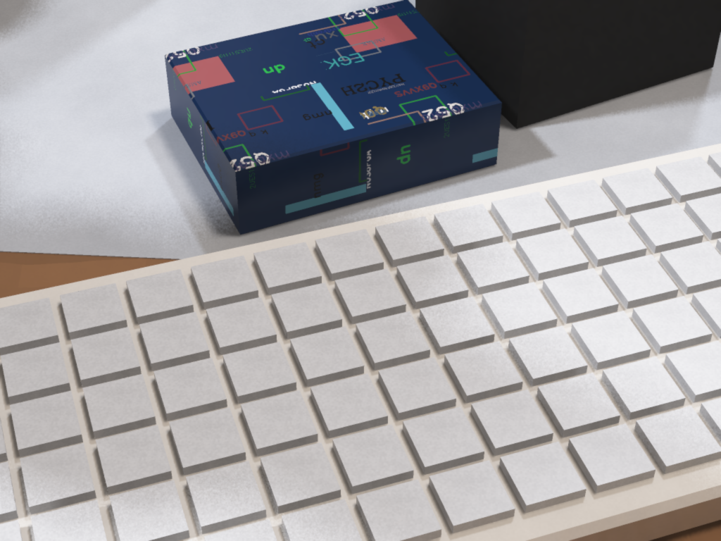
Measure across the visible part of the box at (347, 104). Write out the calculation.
Physical size ≈ 9.9 cm
Edges: (190, 147), (472, 71)
Apparent size = sqrt((472 - 190)^2 + (147 - 71)^2) = 292 px
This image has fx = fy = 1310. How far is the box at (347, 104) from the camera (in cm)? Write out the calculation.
Depth = focal length * physical size / apparent size = 1310 * 9.9 / 292 = 44.4 cm
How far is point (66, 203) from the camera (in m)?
0.430
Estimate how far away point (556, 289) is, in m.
0.374
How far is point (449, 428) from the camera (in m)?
0.335
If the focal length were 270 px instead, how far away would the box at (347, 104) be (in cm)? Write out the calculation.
Depth = focal length * physical size / apparent size = 270 * 9.9 / 292 = 9.2 cm
